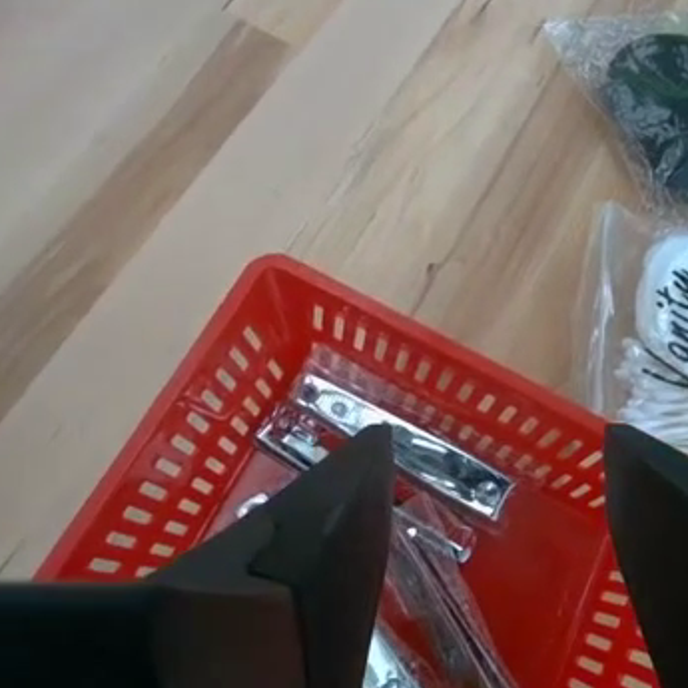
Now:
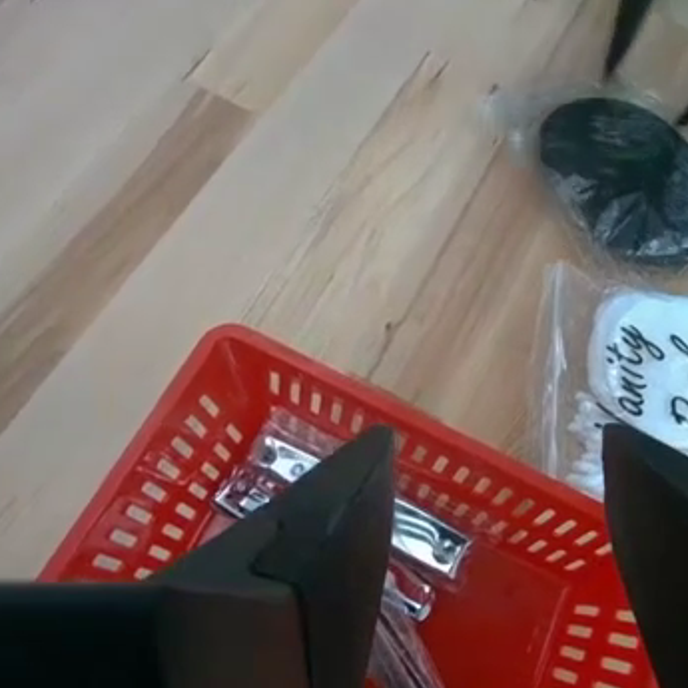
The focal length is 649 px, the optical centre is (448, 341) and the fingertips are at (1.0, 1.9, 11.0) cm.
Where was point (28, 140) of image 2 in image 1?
[65, 72]
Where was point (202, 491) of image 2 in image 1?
[244, 427]
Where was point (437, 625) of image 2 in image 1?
[479, 568]
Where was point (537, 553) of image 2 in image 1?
[580, 498]
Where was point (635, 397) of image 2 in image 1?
[685, 343]
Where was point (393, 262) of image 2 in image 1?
[437, 200]
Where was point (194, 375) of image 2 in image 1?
[238, 307]
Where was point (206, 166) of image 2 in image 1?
[244, 101]
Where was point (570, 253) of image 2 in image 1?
[622, 192]
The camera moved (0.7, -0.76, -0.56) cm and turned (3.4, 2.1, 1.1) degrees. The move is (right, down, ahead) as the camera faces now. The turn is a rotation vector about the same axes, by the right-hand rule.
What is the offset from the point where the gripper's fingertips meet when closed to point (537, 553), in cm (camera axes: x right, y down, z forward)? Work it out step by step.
Same point in image 1: (580, 498)
Lens distortion: small
With the camera's turn undone = (580, 498) rotated by (-3.4, -2.1, -1.1) degrees = (561, 536)
Shift in x = 561 - 537 = 24 px
Pixels from centre = 561 - 448 = 113 px
Depth = (focal length * move right - pixels from centre * move ahead) / shift = (649 * 0.7 - 113 * (-0.56)) / 24 = (454.3 - (-63.28)) / 24 = 517.58 / 24 = 21.6 cm
Right of the camera = (x - centre x) * depth / focal length = (537 - 448) * 21.6 / 649 = 3.0 cm
Down from the camera = (y - centre y) * depth / focal length = (553 - 341) * 21.6 / 649 = 7.1 cm
Offset = (right, down, depth) - fingertips = (3.0, 7.1, 21.6) - (1.0, 1.9, 11.0) = (2.0, 5.2, 10.6) cm
Between the fingers? no
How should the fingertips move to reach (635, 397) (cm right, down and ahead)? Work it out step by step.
Same point in image 1: (685, 343)
Lens distortion: small
With the camera's turn undone = (685, 343) rotated by (-3.4, -2.1, -1.1) degrees = (659, 377)
Shift in x = 659 - 635 = 24 px
Pixels from centre = 659 - 448 = 211 px
Depth = (focal length * move right - pixels from centre * move ahead) / shift = (649 * 0.7 - 211 * (-0.56)) / 24 = (454.3 - (-118.16)) / 24 = 572.46 / 24 = 23.9 cm
Right of the camera = (x - centre x) * depth / focal length = (635 - 448) * 23.9 / 649 = 6.9 cm
Down from the camera = (y - centre y) * depth / focal length = (397 - 341) * 23.9 / 649 = 2.1 cm
Offset = (right, down, depth) - fingertips = (6.9, 2.1, 23.9) - (1.0, 1.9, 11.0) = (5.9, 0.2, 12.9) cm
Between the fingers? no
